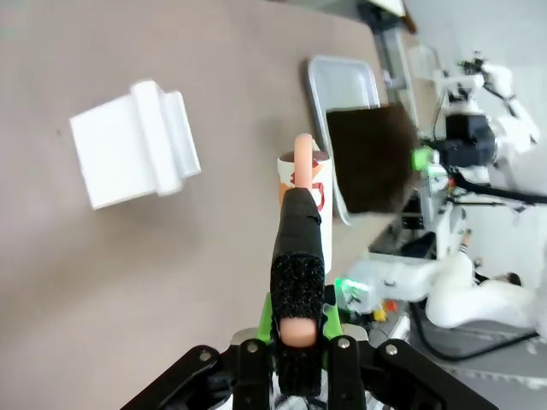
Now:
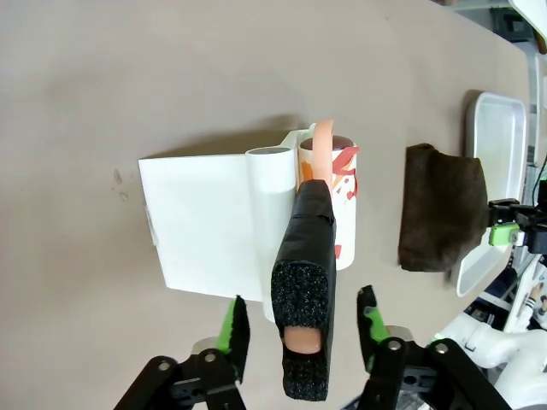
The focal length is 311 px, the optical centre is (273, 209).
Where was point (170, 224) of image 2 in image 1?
[88, 155]
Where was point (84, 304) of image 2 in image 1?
[34, 229]
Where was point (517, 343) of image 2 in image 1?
[434, 267]
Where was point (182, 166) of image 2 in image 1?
[93, 113]
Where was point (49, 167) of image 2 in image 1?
[11, 129]
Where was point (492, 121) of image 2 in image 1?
[336, 80]
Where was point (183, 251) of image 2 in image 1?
[98, 172]
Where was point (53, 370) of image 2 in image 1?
[12, 300]
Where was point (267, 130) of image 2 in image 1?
hidden
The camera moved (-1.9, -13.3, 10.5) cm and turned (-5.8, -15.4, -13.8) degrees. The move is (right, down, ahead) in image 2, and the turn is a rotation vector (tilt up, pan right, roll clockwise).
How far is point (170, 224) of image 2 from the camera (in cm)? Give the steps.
Match in image 1: (88, 155)
Lens distortion: too large to triangulate
Depth by eye ~ 20.8 cm
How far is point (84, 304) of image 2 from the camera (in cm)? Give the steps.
Match in image 1: (34, 229)
Lens distortion: too large to triangulate
Depth by eye ~ 20.2 cm
